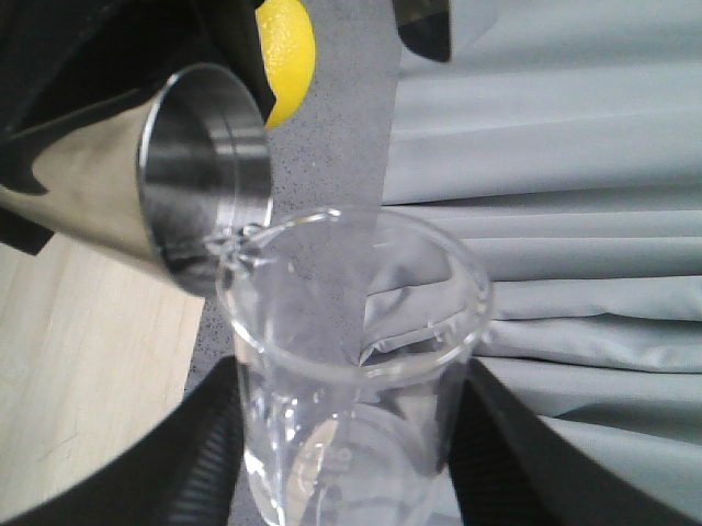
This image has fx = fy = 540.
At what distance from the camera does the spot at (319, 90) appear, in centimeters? Approximately 50.6 cm.
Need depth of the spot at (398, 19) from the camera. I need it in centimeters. Estimated at 16.2 cm.
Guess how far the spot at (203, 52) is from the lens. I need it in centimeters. 16.1 cm or so.
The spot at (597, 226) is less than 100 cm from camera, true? Yes
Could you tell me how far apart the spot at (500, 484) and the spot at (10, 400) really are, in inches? Around 7.8 in.
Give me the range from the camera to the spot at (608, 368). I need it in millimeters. Around 524 mm.
